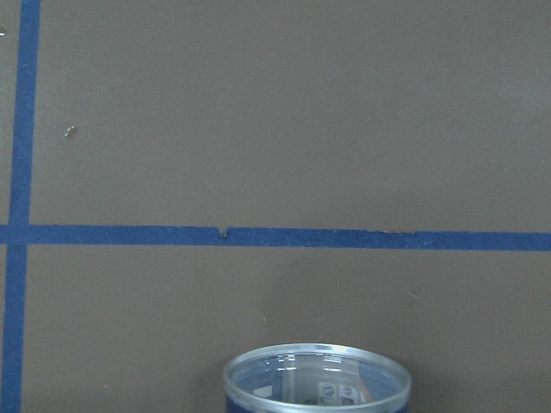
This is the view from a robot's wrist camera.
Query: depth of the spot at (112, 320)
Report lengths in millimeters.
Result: 203 mm
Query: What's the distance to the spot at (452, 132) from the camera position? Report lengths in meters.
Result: 0.219 m
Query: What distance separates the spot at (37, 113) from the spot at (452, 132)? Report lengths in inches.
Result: 8.7 in
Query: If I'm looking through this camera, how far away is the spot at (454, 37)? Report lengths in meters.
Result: 0.223 m
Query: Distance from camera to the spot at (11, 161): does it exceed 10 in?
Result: Nope
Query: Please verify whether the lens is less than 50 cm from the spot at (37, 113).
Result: Yep
